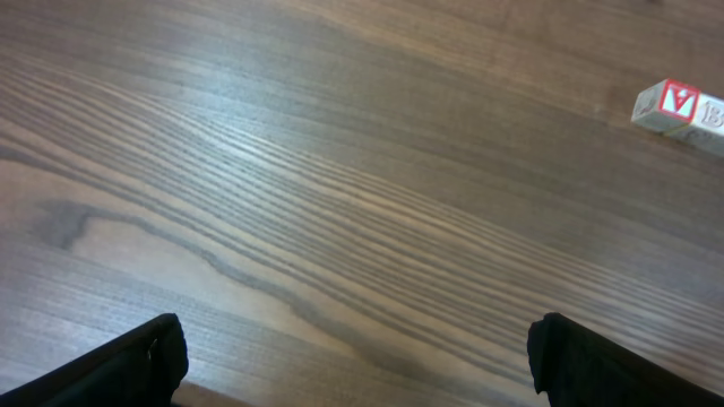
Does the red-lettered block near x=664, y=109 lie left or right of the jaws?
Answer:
right
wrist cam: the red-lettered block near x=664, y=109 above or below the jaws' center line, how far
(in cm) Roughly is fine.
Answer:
up: 1
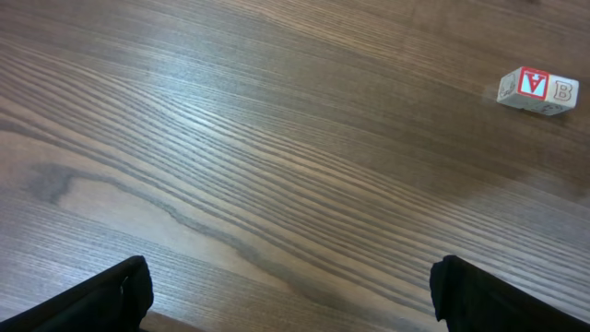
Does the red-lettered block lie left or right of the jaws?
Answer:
right
